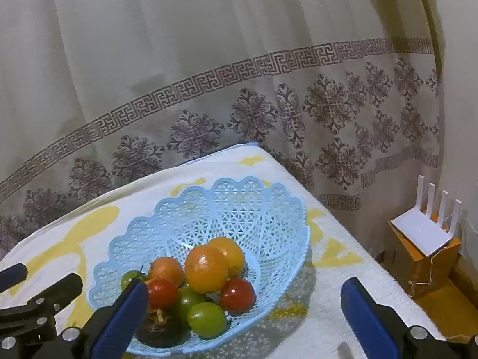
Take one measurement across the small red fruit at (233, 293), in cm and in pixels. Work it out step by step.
True span ≈ 2.9 cm
Edges: (223, 285), (251, 307)
Span in pixels = √((251 − 223)² + (307 − 285)²) = 36 px
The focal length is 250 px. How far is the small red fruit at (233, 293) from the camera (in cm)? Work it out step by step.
Distance = focal length × true span / span in pixels = 250 × 2.9 / 36 = 20.1 cm
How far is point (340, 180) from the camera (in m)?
0.630
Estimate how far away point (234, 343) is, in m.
0.178
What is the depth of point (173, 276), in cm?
23.2
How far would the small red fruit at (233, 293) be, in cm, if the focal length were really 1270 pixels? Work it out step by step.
Distance = focal length × true span / span in pixels = 1270 × 2.9 / 36 = 102.3 cm
